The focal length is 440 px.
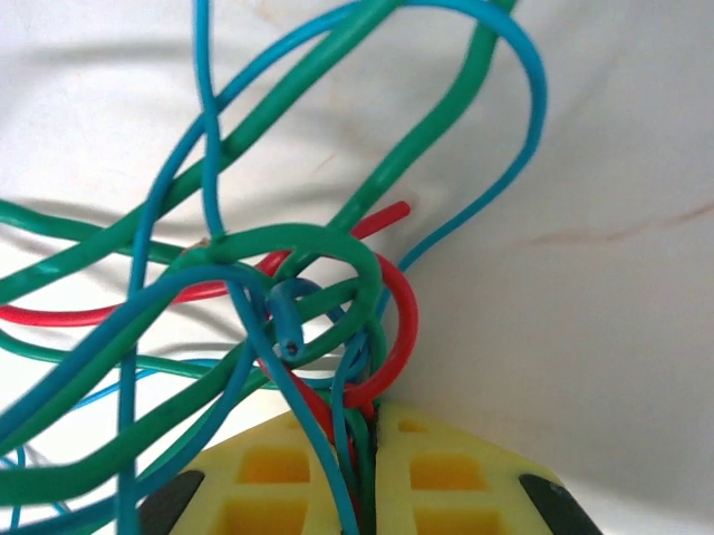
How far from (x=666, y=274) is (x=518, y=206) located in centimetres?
2.6

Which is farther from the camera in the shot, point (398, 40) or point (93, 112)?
point (93, 112)

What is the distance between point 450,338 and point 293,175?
4.3cm

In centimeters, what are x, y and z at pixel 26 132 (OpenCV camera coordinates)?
(-7.6, -3.2, 10.1)

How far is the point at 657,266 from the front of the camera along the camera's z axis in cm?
7.0

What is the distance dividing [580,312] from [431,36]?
0.173ft

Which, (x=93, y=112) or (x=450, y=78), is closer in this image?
(x=450, y=78)

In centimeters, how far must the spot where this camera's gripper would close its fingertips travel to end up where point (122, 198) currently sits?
7.3

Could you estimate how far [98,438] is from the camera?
123 mm

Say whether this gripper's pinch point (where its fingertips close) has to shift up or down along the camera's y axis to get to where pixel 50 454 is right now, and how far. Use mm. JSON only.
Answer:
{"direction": "down", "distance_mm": 23}

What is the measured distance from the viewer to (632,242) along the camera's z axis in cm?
7.0

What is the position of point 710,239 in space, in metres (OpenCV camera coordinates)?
(0.055, -0.004, 0.067)

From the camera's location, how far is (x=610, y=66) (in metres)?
0.07

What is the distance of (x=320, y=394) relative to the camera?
0.283 ft

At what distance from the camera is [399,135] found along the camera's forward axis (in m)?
0.08

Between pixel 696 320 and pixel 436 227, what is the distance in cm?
4.4

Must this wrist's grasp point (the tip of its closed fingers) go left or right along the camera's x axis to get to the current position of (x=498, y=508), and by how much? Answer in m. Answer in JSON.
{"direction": "right", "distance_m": 0.017}

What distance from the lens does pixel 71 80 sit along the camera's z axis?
9.3cm

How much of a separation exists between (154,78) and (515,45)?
0.07 metres

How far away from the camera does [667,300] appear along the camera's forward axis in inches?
2.78

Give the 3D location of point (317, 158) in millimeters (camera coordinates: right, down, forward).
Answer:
(-7, -20, 82)

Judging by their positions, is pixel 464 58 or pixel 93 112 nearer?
pixel 464 58

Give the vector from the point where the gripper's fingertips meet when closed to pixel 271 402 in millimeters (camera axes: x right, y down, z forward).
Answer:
(-20, -3, 6)

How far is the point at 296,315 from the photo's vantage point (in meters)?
0.06

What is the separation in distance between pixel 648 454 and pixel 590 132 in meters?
0.06
